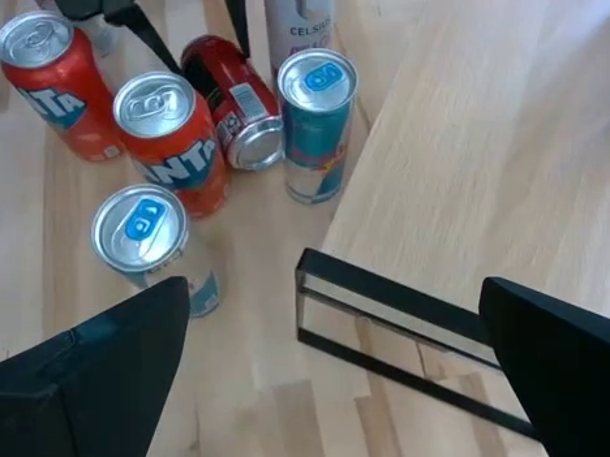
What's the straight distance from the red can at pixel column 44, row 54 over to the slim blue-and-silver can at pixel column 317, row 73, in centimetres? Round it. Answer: Around 19 centimetres.
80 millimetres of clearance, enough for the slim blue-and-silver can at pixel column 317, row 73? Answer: yes
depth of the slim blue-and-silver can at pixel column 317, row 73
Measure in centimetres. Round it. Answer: Roughly 27 centimetres from the viewpoint.
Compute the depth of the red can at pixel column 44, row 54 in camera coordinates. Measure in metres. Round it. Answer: Roughly 0.30 metres.
